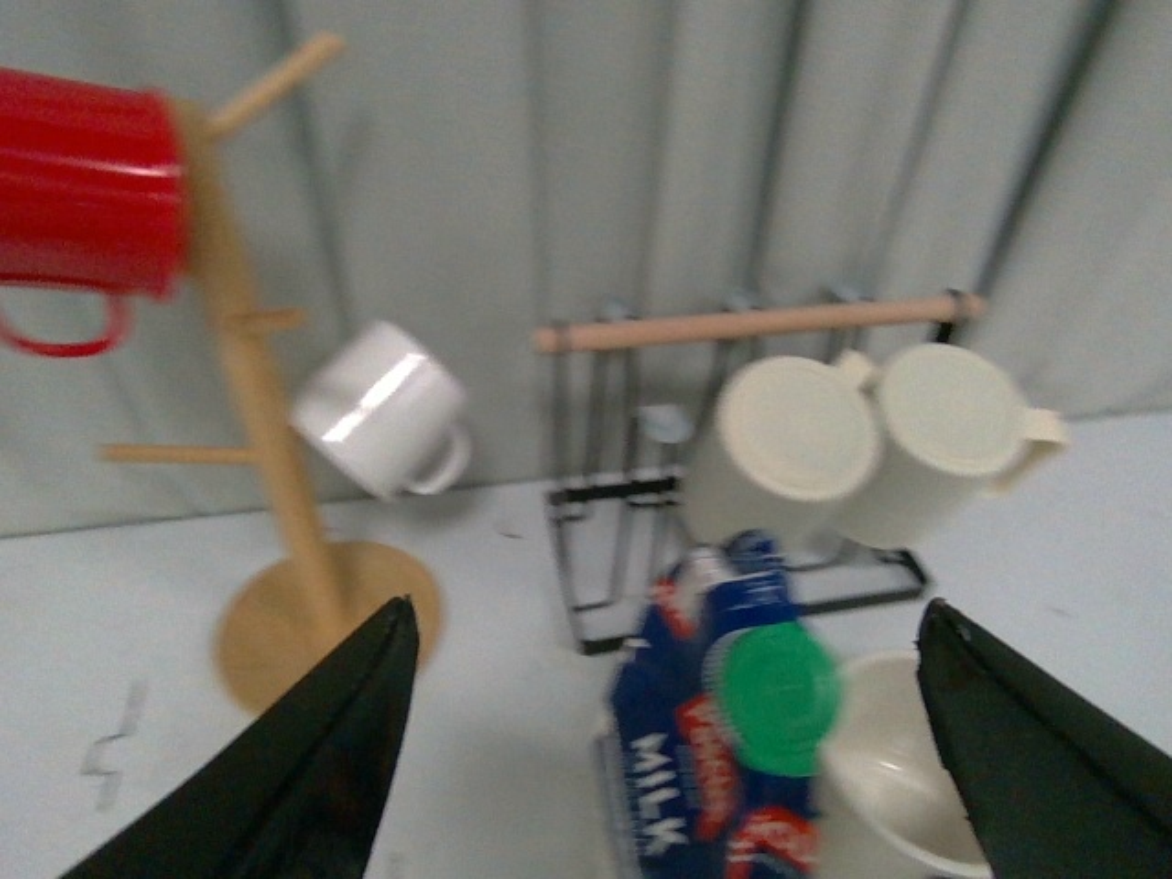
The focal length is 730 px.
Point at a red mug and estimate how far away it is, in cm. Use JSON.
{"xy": [83, 182], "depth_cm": 21.2}
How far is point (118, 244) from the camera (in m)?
0.225
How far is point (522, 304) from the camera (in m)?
0.407
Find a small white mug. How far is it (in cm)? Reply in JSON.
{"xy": [379, 414], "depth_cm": 33.9}
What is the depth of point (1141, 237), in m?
0.465
